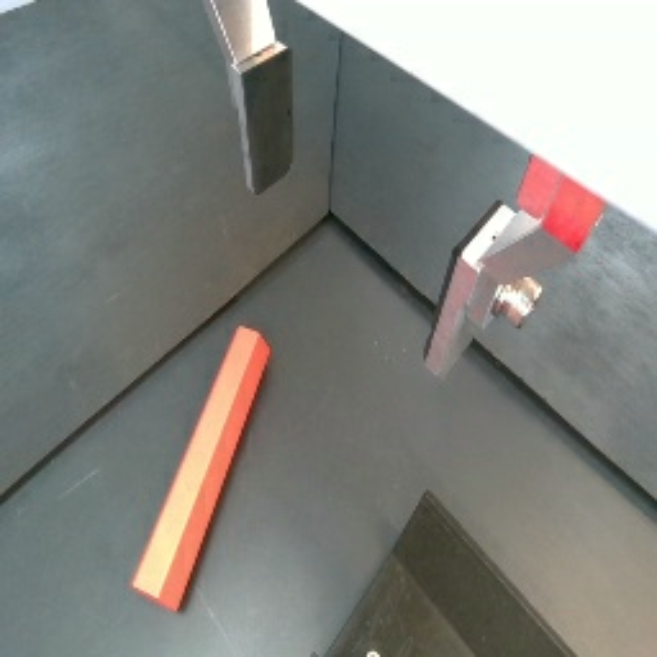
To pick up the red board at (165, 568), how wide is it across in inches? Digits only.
1.1
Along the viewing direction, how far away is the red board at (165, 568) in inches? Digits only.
9.2
